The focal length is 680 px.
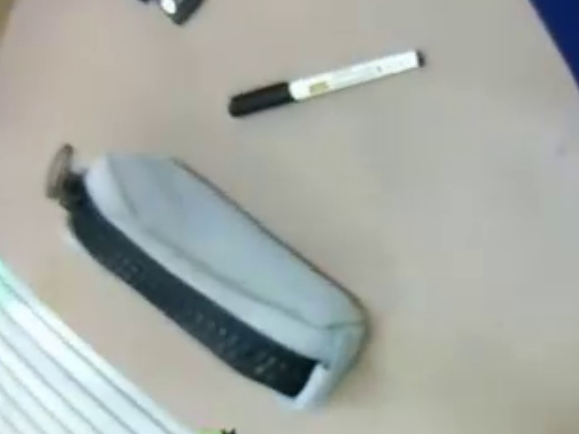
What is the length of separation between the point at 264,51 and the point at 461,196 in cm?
17.1

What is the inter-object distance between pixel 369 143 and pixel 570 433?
0.214 m

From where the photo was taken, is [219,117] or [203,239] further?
[219,117]

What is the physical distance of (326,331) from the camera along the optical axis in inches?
14.62

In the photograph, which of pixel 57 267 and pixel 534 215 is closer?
pixel 534 215

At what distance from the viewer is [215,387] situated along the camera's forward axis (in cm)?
47.1

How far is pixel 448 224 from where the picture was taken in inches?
15.75

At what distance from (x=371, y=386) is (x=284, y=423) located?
0.225ft

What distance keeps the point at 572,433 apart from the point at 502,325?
0.075 meters

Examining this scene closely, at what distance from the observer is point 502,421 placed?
0.377 metres

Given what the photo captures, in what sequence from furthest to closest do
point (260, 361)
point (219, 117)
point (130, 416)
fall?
point (130, 416), point (219, 117), point (260, 361)

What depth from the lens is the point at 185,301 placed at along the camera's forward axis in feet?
1.220

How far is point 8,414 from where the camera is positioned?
0.774m

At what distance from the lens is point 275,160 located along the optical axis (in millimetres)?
457

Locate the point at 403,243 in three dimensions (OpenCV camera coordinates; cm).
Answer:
(6.8, 1.6, 41.2)

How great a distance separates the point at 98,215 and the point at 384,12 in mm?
218

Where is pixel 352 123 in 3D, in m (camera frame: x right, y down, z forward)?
(0.039, -0.060, 0.433)

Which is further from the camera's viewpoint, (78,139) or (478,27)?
(78,139)

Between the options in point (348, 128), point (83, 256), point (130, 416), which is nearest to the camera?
point (348, 128)

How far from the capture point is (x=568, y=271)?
1.196 ft

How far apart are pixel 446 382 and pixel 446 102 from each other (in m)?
0.169

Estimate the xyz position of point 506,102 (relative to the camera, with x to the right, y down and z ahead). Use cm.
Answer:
(12.6, -6.9, 38.7)

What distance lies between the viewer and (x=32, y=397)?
2.474 feet
